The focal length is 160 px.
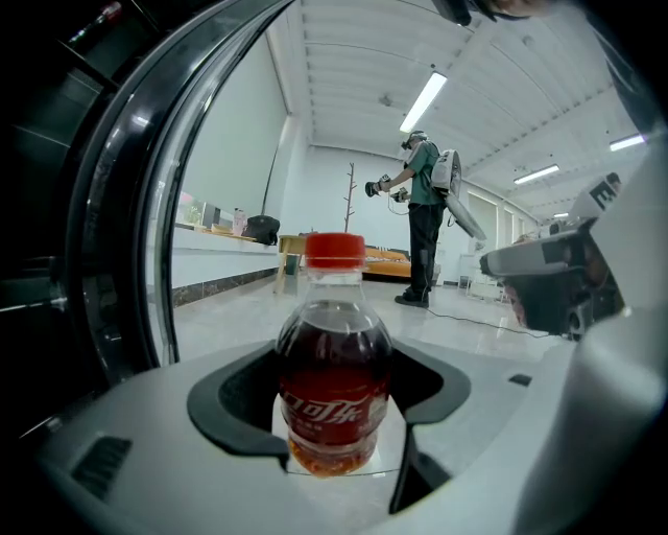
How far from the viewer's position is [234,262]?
1090 millimetres

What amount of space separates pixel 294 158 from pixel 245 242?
5.665 ft

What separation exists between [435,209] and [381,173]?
237.2cm

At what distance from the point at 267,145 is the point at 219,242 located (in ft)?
5.009

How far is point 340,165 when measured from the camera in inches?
114.70

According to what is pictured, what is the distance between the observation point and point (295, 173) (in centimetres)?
232.3

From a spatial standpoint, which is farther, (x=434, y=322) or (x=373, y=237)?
(x=373, y=237)

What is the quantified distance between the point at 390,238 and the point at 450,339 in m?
2.680

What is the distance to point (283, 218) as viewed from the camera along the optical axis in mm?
2087

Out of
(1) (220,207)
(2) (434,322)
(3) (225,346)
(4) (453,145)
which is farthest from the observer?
(4) (453,145)

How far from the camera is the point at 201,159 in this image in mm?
748

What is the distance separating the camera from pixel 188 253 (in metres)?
0.636

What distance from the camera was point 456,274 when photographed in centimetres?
315.4

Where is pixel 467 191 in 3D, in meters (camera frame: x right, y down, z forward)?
(3.472, -1.915, 3.090)

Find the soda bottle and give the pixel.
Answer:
(334, 376)

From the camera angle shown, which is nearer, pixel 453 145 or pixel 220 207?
pixel 220 207

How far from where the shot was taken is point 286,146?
75.56 inches

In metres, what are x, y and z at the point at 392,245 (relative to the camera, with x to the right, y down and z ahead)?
(1.246, -0.432, 3.081)
